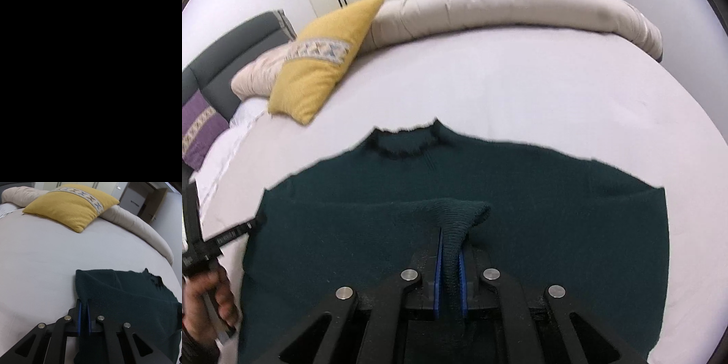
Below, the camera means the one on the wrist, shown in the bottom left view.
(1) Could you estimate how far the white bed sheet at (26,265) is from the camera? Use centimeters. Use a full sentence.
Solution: The distance from the camera to the white bed sheet at (26,265) is 12.8 cm.
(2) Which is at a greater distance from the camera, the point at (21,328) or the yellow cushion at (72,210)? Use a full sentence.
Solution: Depth comparison of the point at (21,328) and the yellow cushion at (72,210): the farther is the yellow cushion at (72,210).
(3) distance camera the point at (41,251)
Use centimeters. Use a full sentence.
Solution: The range from the camera to the point at (41,251) is 16.2 cm.
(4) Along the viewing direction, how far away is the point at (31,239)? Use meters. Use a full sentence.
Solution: The camera is separated from the point at (31,239) by 0.176 m.
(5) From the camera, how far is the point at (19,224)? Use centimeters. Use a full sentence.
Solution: The point at (19,224) is at a depth of 21.1 cm.
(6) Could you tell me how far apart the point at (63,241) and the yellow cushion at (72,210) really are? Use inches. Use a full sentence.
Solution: The actual distance between the point at (63,241) and the yellow cushion at (72,210) is close to 6.3 in.
